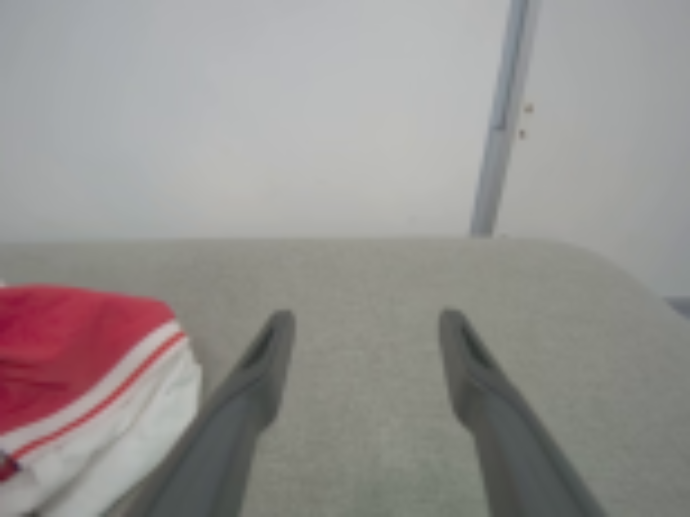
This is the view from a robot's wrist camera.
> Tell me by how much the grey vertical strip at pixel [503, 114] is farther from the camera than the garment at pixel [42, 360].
41.3 centimetres
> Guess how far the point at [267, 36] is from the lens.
46.6 centimetres
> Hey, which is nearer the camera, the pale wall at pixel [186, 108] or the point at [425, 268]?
the point at [425, 268]
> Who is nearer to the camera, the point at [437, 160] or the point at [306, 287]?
the point at [306, 287]
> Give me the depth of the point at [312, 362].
24.3 centimetres
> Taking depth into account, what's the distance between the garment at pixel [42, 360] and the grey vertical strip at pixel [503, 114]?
63.5 centimetres
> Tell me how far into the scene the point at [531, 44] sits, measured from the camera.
51.5 centimetres
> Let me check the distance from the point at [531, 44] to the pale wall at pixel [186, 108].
51.2 centimetres
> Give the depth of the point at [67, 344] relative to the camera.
16.8 centimetres
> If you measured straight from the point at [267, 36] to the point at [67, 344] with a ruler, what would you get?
44.7 centimetres
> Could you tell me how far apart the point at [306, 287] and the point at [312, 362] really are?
9.2 centimetres
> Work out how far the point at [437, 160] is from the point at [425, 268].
27.5 centimetres
